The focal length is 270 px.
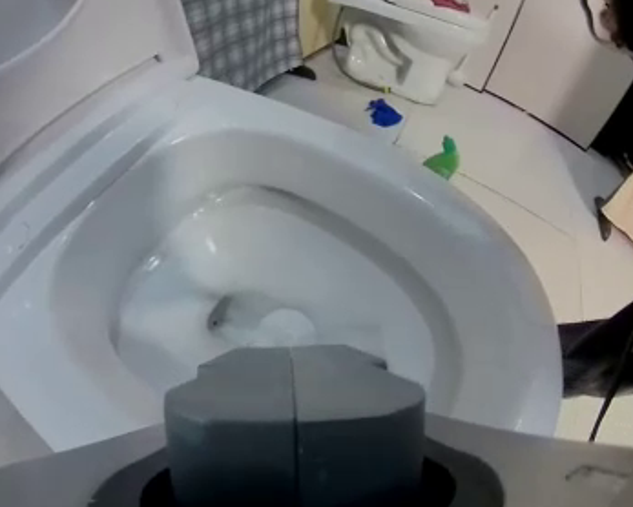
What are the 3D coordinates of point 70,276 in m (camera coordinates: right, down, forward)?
(-0.201, 0.018, 0.173)

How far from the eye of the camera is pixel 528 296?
0.193m

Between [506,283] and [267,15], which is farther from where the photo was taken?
[267,15]

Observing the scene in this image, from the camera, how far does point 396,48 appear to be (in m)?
1.054

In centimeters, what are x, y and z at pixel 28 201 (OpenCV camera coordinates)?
(-24.1, -4.7, 15.7)

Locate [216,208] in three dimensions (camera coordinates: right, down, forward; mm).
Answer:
(-129, -59, 339)

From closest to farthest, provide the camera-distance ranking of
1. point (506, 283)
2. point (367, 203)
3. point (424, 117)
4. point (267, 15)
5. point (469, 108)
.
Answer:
1. point (506, 283)
2. point (367, 203)
3. point (267, 15)
4. point (424, 117)
5. point (469, 108)

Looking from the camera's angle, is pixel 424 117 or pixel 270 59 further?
pixel 424 117

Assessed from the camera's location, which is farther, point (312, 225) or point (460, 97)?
point (460, 97)

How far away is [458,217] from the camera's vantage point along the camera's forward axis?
0.733 ft

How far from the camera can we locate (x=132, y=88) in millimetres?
228

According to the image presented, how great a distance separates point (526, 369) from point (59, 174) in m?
0.409

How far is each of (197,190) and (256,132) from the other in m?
0.101

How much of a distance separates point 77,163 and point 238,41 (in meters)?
0.778

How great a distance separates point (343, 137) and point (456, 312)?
199mm

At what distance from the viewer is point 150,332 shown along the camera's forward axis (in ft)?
0.890

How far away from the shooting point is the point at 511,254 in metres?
0.210

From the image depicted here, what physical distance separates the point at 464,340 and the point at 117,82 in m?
0.431

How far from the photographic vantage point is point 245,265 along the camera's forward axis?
36.1 cm

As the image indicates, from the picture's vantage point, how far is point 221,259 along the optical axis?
35.2cm

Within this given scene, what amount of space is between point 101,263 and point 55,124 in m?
0.141

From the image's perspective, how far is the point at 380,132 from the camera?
3.269ft

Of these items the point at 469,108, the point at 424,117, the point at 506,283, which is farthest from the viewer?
the point at 469,108
